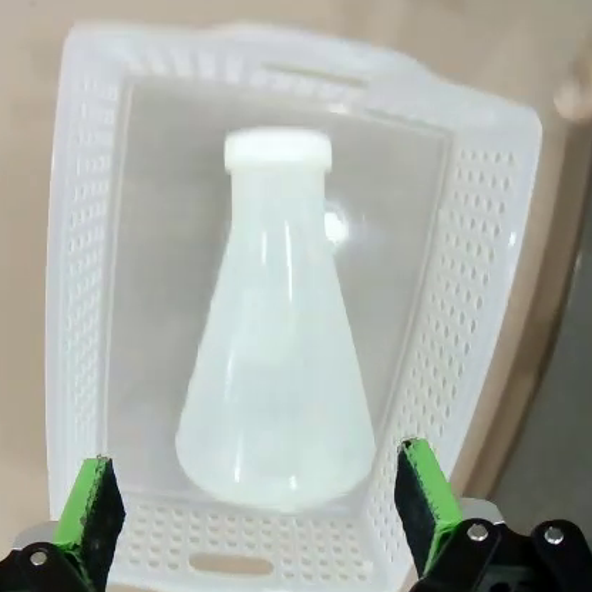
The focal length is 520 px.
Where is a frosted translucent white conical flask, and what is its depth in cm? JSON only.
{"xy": [273, 429], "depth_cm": 22.7}
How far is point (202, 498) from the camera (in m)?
0.339
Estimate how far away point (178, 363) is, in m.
0.306
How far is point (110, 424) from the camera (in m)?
0.318
